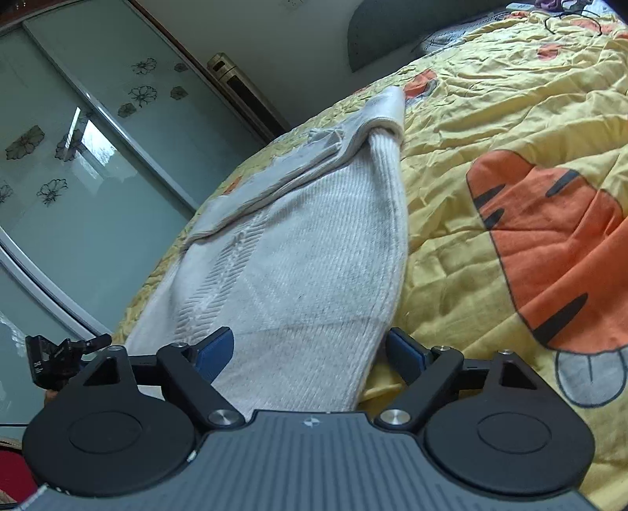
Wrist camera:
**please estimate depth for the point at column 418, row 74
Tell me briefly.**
48.4 cm from the camera.

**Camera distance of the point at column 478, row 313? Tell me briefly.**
The depth is 12.2 cm.

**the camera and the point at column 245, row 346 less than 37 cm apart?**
Yes.

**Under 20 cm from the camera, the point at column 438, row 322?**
Yes.

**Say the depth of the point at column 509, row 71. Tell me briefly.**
Roughly 26.0 cm.

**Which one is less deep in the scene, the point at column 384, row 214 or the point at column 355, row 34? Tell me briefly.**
Pretty sure it's the point at column 384, row 214.

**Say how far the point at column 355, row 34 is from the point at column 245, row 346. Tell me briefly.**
Just about 157.8 cm.

